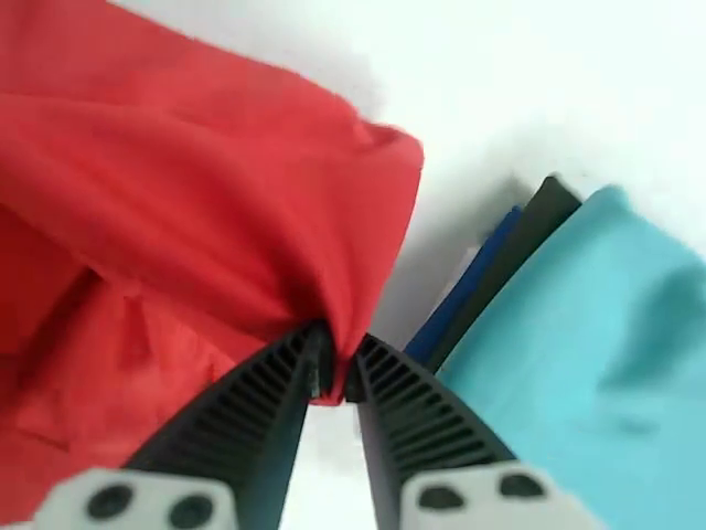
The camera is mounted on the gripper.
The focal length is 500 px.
(1) Tell me the distance from the camera to the spot at [338, 34].
A: 12.3 inches
B: 8.2 inches
C: 5.5 inches
Solution: B
(2) If I'm looking through this camera, how far away is the spot at [196, 267]?
A: 5.9 inches
B: 3.4 inches
Solution: A
(3) What depth does the camera see the spot at [470, 124] at?
A: 19.0 inches
B: 8.8 inches
C: 41.3 inches
D: 89.4 inches
Solution: B
(4) From where this photo was taken, how far away is the spot at [630, 252]?
A: 12.8 inches
B: 4.1 inches
C: 7.2 inches
D: 22.6 inches
Solution: C
(5) depth from camera for the spot at [452, 83]
A: 8.6 inches
B: 21.3 inches
C: 13.5 inches
D: 33.4 inches
Solution: A
(6) How far does the spot at [587, 487] lie from the point of view of this shot?
A: 21.4 inches
B: 36.1 inches
C: 7.6 inches
D: 12.7 inches
Solution: C
(7) how far away is the spot at [171, 18] from the camera in this shot
A: 16.6 inches
B: 7.8 inches
C: 35.2 inches
Solution: B
(8) I need the actual distance from the spot at [587, 487] to the spot at [452, 83], not the on-screen one.
A: 14.1 inches
B: 6.8 inches
Solution: B
